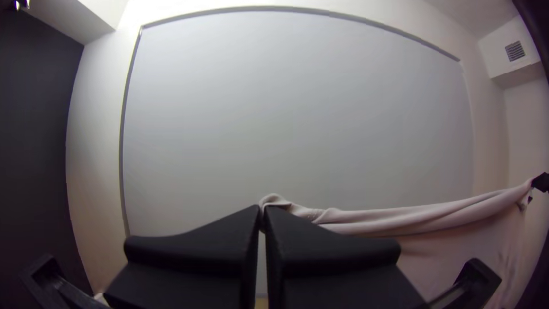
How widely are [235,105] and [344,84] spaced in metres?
0.419

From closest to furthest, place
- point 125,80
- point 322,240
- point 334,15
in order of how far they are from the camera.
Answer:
point 322,240 < point 334,15 < point 125,80

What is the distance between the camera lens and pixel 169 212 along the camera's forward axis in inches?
28.96

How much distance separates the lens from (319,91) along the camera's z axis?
0.673 m

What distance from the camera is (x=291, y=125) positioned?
68.6 cm

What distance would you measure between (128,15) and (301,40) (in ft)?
3.417

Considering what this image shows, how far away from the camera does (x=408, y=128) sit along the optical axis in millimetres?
633

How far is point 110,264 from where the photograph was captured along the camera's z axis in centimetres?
79.1

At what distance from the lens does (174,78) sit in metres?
0.730

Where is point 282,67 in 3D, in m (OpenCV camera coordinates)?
(0.083, -0.340, 0.685)

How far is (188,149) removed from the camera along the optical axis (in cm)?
72.4

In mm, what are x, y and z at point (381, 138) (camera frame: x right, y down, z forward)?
(463, -77, 651)

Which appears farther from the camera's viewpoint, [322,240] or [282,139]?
[282,139]

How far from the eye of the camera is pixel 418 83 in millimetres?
617

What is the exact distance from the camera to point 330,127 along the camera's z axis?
67.2cm

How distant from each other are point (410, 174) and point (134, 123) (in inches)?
47.69

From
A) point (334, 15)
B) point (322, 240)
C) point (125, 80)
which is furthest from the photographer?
point (125, 80)

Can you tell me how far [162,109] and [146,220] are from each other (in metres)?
0.496

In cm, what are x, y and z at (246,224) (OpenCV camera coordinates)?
(-0.5, 2.5, 7.1)

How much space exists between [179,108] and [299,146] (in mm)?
490

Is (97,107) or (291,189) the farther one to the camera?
(97,107)

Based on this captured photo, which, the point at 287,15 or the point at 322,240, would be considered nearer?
the point at 322,240

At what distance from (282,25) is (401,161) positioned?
734 millimetres
